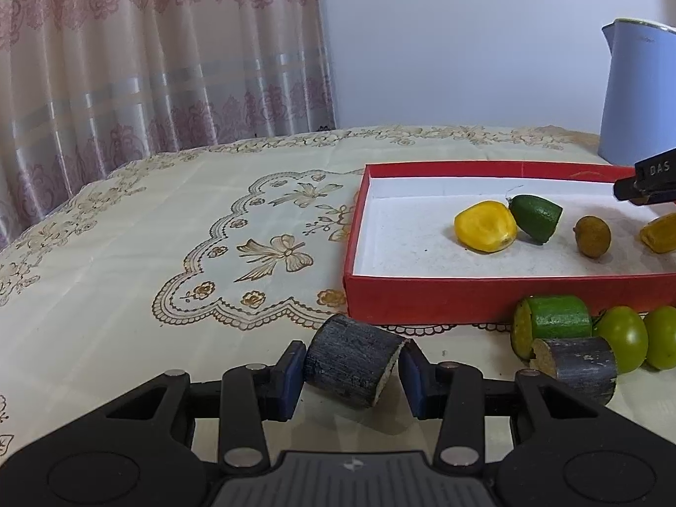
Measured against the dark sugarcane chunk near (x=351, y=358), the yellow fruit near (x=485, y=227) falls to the right in the image.
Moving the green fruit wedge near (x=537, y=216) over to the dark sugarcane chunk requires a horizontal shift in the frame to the left.
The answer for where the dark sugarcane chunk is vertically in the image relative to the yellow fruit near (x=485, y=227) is down.
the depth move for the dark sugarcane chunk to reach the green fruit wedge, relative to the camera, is farther
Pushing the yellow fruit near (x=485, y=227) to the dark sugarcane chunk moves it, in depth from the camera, closer
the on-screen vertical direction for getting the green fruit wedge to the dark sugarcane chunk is down
